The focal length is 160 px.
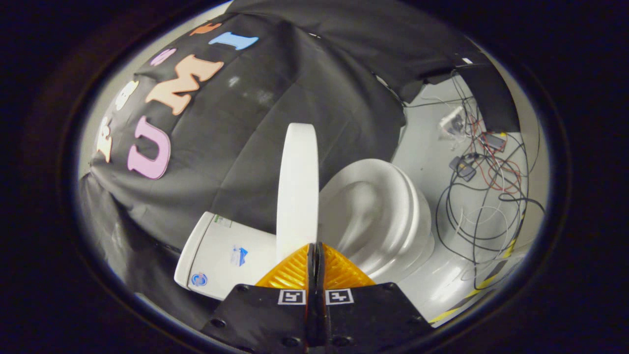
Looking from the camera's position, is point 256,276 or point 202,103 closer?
point 256,276

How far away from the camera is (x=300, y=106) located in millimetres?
661

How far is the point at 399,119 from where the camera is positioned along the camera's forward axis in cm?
81.4

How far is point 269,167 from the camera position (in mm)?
677

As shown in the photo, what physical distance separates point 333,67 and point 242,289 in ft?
3.177

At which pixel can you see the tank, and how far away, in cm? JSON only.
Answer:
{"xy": [223, 253], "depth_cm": 35.4}

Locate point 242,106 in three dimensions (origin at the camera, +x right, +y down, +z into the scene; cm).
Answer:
(-32.9, -38.1, 56.9)

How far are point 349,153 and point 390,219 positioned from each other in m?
0.578

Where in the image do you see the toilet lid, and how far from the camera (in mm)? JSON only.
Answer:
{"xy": [297, 189], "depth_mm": 147}

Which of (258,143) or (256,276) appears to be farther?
(258,143)

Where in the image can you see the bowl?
(378, 216)

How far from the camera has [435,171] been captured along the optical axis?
0.550 meters

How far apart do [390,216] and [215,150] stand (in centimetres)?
69.0

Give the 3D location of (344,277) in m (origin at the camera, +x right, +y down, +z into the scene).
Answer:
(0.017, 0.069, 0.086)

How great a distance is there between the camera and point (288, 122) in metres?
0.661

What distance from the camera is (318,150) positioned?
0.728 metres

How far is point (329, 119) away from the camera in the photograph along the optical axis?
711 mm

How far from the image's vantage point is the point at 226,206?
25.20 inches

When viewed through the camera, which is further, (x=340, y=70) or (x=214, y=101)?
(x=340, y=70)

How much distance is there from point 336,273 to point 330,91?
837mm
